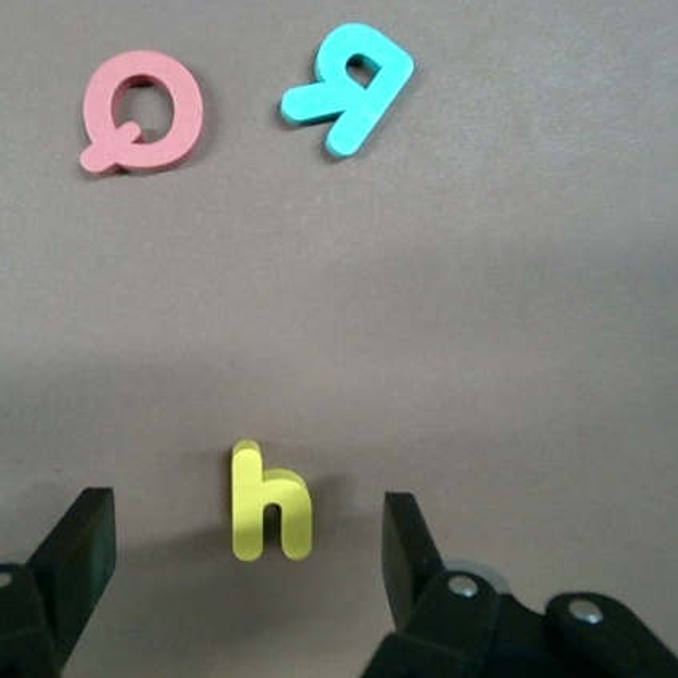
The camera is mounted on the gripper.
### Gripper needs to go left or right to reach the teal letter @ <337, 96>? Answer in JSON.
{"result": "right"}

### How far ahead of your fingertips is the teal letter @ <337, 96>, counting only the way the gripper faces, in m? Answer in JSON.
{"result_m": 0.019}

